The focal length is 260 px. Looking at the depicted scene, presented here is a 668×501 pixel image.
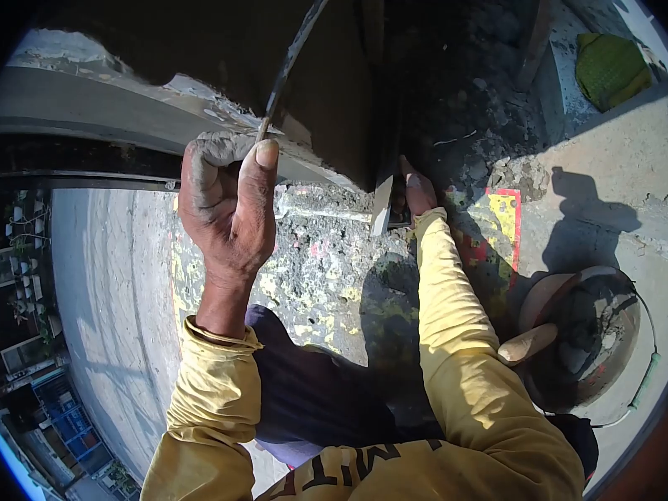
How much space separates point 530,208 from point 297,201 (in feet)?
1.74

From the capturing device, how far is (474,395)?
210mm

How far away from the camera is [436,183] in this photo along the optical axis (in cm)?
49.9

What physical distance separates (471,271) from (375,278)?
21.4cm

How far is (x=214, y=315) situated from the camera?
0.21m

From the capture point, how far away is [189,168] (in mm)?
134

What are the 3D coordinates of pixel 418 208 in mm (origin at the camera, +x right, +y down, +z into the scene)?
(143, -72, 416)

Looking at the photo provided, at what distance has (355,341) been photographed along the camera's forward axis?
0.59 m

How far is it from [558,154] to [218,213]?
0.57 meters

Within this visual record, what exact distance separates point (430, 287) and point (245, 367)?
277mm

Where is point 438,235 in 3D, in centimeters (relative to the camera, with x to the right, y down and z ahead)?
(16.8, -2.6, 39.0)

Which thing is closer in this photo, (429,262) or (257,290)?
(429,262)

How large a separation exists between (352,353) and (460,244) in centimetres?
36.7

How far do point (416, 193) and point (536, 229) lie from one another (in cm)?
30.1

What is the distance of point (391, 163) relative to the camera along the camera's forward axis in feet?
1.48

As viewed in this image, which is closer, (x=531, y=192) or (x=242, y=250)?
(x=242, y=250)

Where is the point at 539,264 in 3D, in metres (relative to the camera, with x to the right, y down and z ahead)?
(0.448, 0.025, 0.427)

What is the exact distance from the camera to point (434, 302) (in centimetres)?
35.1

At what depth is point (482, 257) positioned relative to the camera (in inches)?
18.82

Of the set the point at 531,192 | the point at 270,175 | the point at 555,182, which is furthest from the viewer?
the point at 531,192

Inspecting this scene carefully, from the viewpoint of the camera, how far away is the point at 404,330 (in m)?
0.55

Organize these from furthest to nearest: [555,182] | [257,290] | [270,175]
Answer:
[257,290], [555,182], [270,175]

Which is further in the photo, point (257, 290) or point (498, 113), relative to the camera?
point (257, 290)
